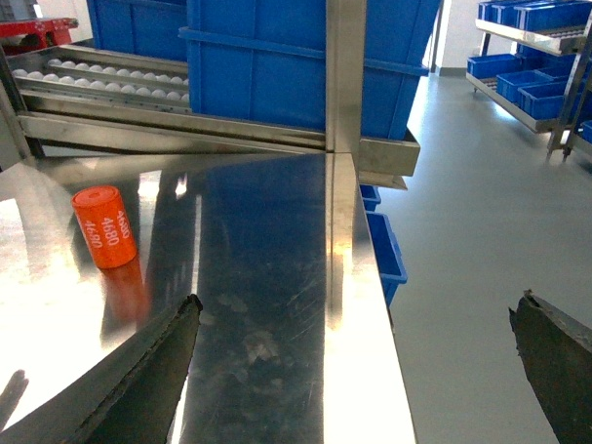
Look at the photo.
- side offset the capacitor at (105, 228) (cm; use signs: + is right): -24.4
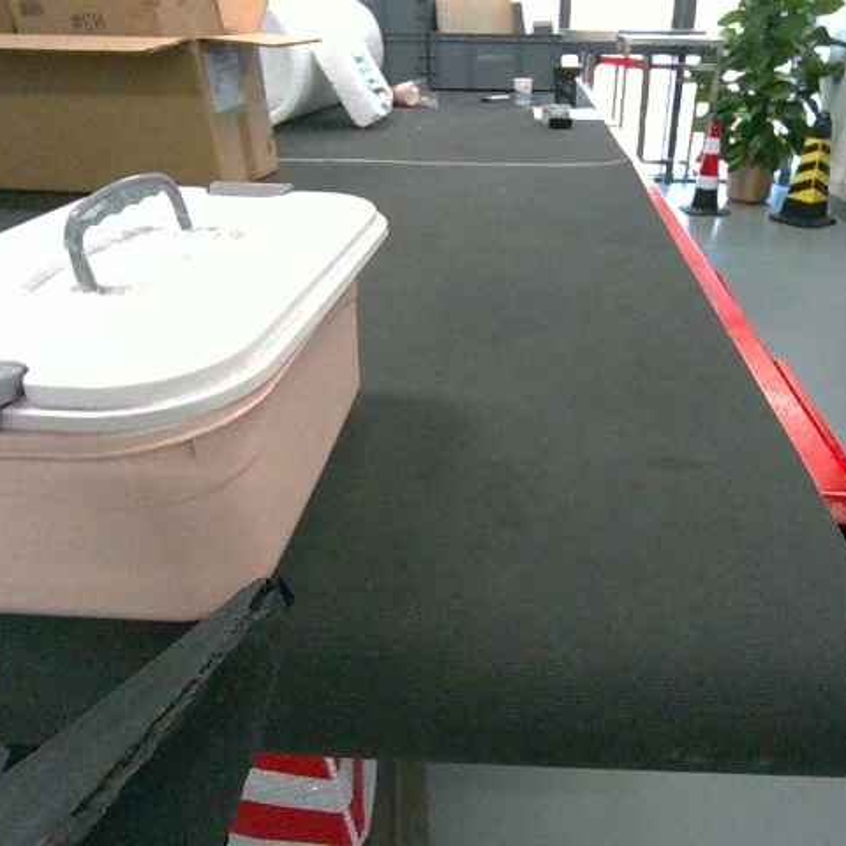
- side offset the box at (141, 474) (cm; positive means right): -17.0
